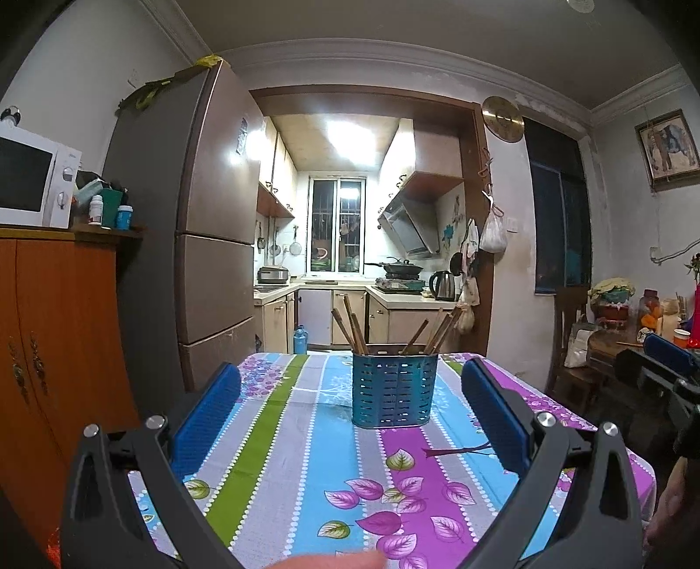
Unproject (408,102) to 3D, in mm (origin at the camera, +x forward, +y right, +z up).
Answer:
(1366, 363, 1179)

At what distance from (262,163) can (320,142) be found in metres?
0.931

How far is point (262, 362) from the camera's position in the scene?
0.749 meters

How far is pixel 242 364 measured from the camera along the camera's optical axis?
71.8 cm

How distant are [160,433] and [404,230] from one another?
8.979 ft

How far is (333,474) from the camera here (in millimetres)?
306

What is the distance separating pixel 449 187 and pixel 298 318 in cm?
213.9

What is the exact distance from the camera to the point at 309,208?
3.528 meters

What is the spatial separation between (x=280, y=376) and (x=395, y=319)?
112.8cm

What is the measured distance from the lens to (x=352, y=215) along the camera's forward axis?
362.4 centimetres

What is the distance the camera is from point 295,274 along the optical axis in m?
3.498

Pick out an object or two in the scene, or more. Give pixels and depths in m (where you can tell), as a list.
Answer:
- wooden chair (563, 339): 1.390 m
- blue perforated utensil holder (391, 390): 0.423 m
- orange cabinet (57, 315)
- microwave (35, 180)
- tall fridge (210, 228): 0.823 m
- flowered tablecloth (306, 460): 0.334 m

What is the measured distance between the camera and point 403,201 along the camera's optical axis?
2.224 m

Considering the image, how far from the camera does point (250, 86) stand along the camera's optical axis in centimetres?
125.4

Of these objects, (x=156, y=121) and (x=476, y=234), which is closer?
(x=156, y=121)

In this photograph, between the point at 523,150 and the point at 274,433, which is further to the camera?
the point at 523,150

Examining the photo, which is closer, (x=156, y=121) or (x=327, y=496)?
(x=327, y=496)

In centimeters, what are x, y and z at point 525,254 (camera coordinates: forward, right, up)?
(140.5, 108.2, 22.3)
